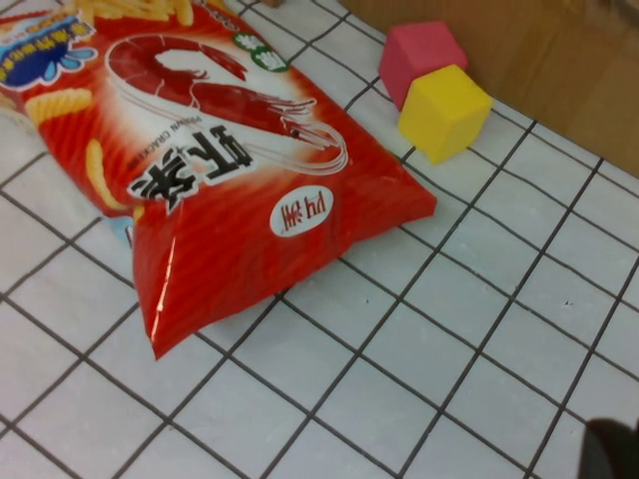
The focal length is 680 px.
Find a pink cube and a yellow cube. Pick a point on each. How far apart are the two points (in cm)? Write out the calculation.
Pink cube: at (420, 48), depth ≈ 38.7 cm
Yellow cube: at (445, 112), depth ≈ 36.8 cm
Offset in the image plane ≈ 4.3 cm
Depth offset = 38.7 - 36.8 = 1.9 cm
Distance = √(offset in the image plane² + depth offset²) = √(4.3² + 1.9²) = 4.7 cm
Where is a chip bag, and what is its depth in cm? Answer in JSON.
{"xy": [244, 180], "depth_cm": 28.2}
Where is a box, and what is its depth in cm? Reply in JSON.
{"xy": [621, 76], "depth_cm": 37.4}
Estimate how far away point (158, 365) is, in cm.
30.3
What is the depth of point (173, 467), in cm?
28.3
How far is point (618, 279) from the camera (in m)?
0.379
